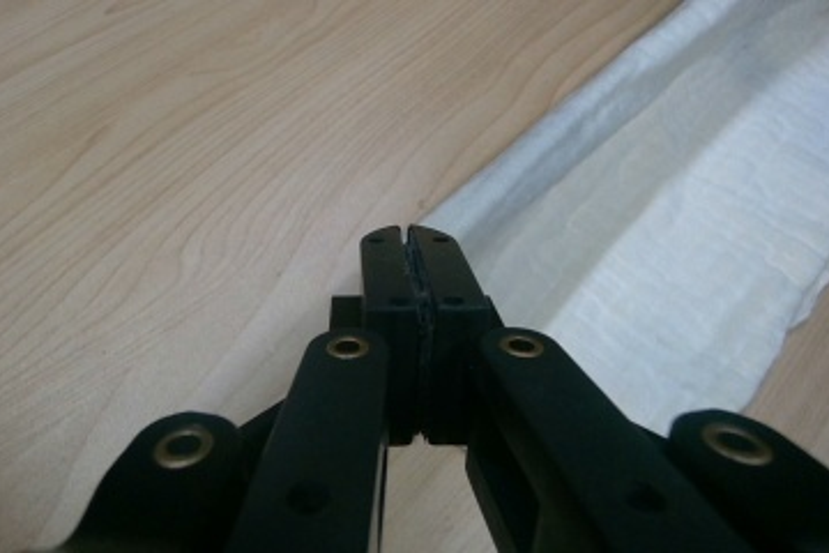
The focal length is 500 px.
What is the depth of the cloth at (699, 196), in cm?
20.2
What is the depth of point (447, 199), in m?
0.200
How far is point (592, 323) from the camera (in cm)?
17.9
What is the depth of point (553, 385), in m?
0.067
